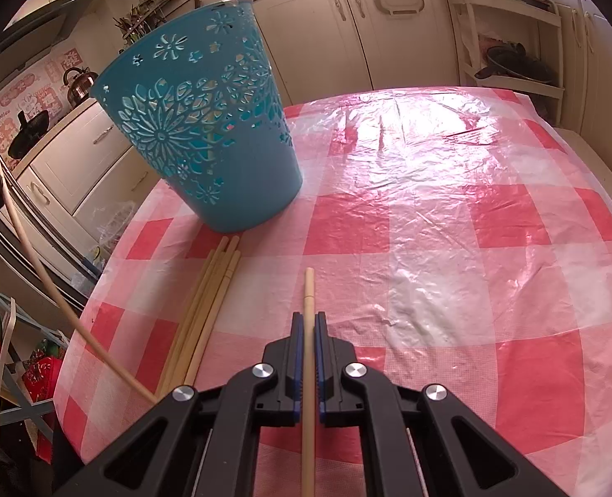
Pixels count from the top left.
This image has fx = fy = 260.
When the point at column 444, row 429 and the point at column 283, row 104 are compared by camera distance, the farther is the point at column 283, row 104.
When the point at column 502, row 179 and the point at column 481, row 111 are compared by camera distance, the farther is the point at column 481, row 111.
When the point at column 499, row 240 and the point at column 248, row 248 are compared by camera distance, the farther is the point at column 248, row 248.
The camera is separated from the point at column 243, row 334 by 5.5 inches.
